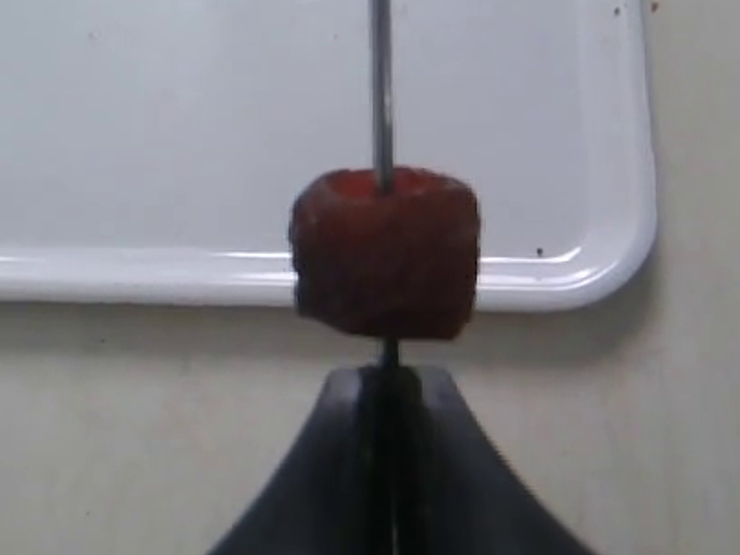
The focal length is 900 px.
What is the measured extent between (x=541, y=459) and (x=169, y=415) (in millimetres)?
103

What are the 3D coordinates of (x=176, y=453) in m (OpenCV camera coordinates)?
(-0.053, 0.048, 0.253)

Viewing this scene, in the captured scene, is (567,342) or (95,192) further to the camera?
(95,192)

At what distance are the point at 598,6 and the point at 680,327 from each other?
10.8cm

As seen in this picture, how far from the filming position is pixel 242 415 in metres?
0.26

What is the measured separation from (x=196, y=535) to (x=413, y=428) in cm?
16.3

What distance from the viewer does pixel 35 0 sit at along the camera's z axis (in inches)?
11.98

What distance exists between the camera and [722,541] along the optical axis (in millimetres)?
236

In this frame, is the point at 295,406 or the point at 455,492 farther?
the point at 295,406

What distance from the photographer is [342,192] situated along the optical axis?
98 mm

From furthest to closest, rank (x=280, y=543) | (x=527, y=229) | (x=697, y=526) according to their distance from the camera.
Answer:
(x=527, y=229) → (x=697, y=526) → (x=280, y=543)

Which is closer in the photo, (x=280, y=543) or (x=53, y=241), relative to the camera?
(x=280, y=543)

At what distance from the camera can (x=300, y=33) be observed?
0.960ft

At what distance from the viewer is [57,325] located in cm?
26.8

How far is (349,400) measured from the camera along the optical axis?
10.5 centimetres

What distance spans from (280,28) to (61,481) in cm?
15.4

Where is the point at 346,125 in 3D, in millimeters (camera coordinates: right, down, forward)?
(-8, -48, 280)

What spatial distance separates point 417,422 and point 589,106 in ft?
0.65

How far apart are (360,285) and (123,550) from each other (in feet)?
0.58

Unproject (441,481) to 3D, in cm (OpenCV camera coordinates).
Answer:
(0.7, 1.9, 8.8)

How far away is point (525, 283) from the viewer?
253 mm

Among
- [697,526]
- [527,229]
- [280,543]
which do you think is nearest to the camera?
[280,543]

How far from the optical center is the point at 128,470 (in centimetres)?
25.2
